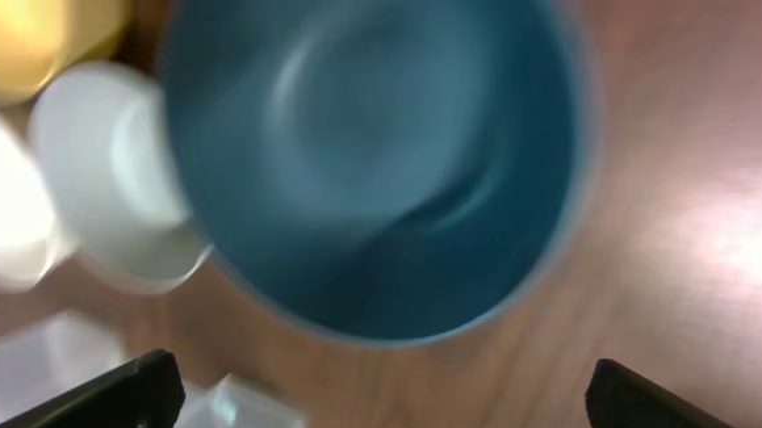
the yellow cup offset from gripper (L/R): 0.216 meters left
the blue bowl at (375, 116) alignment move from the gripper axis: 0.003 meters left, 0.037 meters up
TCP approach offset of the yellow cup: 0.212 meters
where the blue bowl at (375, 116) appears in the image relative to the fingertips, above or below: above
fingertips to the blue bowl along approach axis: 0.147 meters
